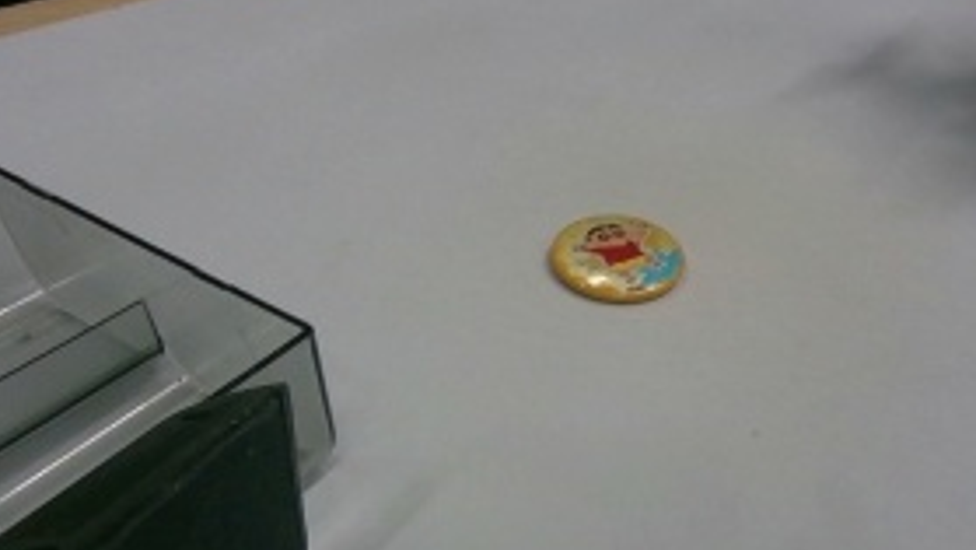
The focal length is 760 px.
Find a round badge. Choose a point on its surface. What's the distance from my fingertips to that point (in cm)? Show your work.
Where the fingertips would meet: pixel (666, 436), depth ≈ 11.4 cm
Round badge: pixel (613, 253), depth ≈ 25.0 cm
Forward = object depth − fingertip depth = 25.0 − 11.4 = 13.6 cm
Right of the fingertips ≈ -0.6 cm
Down from the fingertips ≈ -5.1 cm
Total distance = √(forward² + right² + down²) = √(13.6² + (-0.6)² + (-5.1)²) = 14.5 cm
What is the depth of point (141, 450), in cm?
7.1
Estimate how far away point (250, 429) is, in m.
0.076
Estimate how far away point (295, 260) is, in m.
0.246
